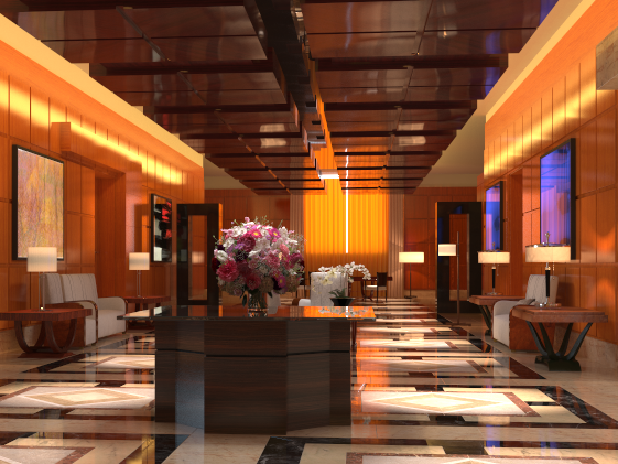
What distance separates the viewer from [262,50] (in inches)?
399

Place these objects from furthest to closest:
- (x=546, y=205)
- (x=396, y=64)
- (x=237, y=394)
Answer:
(x=546, y=205)
(x=396, y=64)
(x=237, y=394)

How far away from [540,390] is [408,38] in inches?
143

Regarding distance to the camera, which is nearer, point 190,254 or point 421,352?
point 421,352

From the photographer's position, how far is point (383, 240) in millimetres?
33558

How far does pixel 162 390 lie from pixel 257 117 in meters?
8.62

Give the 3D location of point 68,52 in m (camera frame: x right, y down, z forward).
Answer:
(-2.50, -1.87, 10.11)

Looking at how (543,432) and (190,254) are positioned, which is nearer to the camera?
(543,432)

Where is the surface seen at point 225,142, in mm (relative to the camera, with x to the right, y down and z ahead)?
(-1517, -1609, 17628)

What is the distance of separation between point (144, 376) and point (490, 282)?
11.3 meters

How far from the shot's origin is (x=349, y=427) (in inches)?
251

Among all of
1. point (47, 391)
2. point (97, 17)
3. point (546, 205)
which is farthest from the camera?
point (546, 205)

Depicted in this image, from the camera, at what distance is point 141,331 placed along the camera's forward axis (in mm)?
15647

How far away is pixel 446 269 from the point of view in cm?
2202

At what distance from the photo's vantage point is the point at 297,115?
1593 cm

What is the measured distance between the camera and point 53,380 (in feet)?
28.9

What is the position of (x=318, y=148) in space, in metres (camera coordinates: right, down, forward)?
(0.25, -2.20, 25.91)

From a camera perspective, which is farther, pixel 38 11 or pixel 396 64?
pixel 396 64

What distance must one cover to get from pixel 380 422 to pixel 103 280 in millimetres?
11687

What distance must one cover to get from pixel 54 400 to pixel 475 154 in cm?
2165

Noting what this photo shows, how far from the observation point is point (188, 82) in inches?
471

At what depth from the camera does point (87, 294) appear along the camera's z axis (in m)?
14.2

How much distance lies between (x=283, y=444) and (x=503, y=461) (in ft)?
4.17
